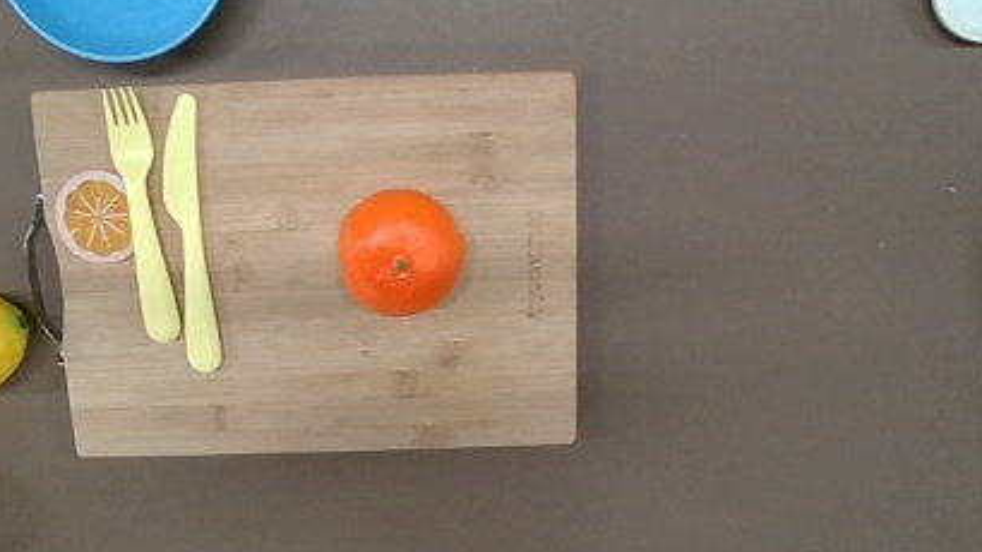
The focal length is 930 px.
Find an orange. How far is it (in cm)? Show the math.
Pixel: (402, 243)
Endpoints: (402, 188), (402, 315)
Apparent size = 315 - 188 = 127 px
Actual size: about 7.4 cm
Depth = focal length * actual size / apparent size = 930 * 7.4 / 127 = 54.2 cm
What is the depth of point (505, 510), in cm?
63.3
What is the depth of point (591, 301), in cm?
59.9
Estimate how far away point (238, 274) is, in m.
0.582
